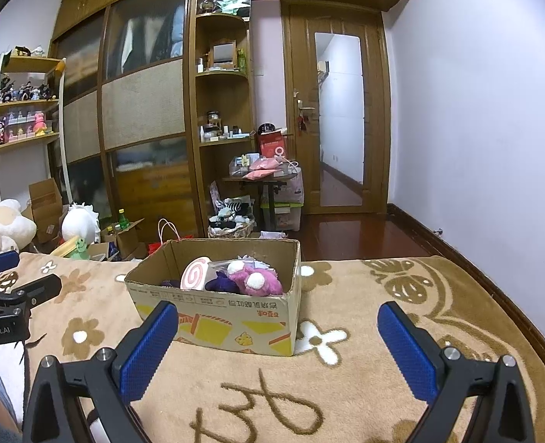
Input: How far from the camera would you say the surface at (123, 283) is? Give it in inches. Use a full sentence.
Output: The camera sees the surface at (123, 283) at a depth of 18.4 inches.
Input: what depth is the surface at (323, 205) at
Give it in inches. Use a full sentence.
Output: From the lens, the surface at (323, 205) is about 83.5 inches away.
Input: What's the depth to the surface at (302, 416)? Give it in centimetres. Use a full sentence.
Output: The surface at (302, 416) lies at roughly 19.6 centimetres from the camera.
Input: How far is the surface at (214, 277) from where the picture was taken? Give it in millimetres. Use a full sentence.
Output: From where the picture was taken, the surface at (214, 277) is about 371 millimetres away.
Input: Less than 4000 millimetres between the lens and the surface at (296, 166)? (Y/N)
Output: Y
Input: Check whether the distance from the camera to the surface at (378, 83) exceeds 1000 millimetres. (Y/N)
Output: Y
